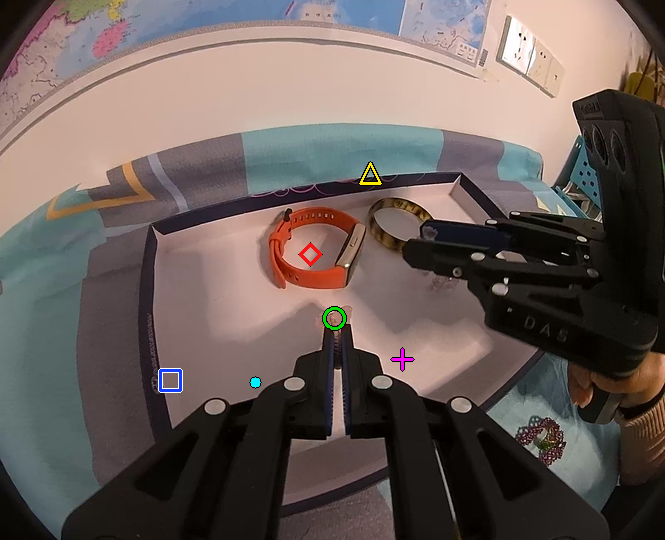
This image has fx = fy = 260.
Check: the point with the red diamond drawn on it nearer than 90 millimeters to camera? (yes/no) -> No
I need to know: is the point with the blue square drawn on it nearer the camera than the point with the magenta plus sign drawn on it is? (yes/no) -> Yes
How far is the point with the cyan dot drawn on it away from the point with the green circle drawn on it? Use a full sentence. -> The 3D distance between the point with the cyan dot drawn on it and the point with the green circle drawn on it comes to 57 millimeters.
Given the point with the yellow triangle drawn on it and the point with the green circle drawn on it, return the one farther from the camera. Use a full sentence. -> Of the point with the yellow triangle drawn on it and the point with the green circle drawn on it, the more remote from the camera is the point with the yellow triangle drawn on it.
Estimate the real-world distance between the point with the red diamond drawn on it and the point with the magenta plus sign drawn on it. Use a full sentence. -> The point with the red diamond drawn on it and the point with the magenta plus sign drawn on it sit about 96 millimeters from each other.
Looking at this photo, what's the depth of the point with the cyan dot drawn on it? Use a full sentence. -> The z-distance from the camera to the point with the cyan dot drawn on it is 125 millimeters.
